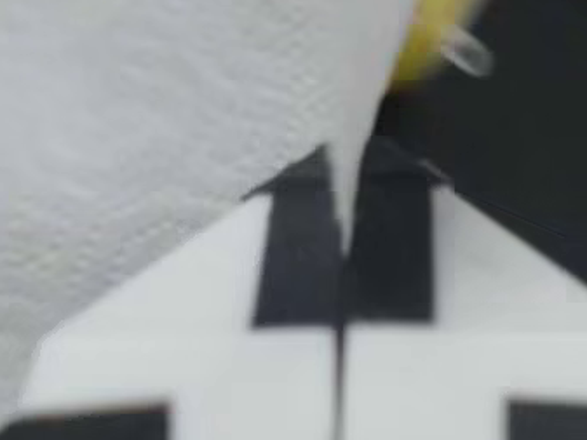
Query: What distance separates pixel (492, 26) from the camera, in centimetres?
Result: Somewhere near 45.2 cm.
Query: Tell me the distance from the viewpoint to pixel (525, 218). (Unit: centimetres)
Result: The camera is 38.4 cm from pixel (525, 218).
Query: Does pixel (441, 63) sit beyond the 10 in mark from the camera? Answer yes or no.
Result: yes
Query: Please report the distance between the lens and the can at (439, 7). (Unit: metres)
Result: Estimated at 0.373 m.
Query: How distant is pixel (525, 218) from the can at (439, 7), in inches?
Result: Around 3.1 in.
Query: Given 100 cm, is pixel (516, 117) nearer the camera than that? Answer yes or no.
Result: yes
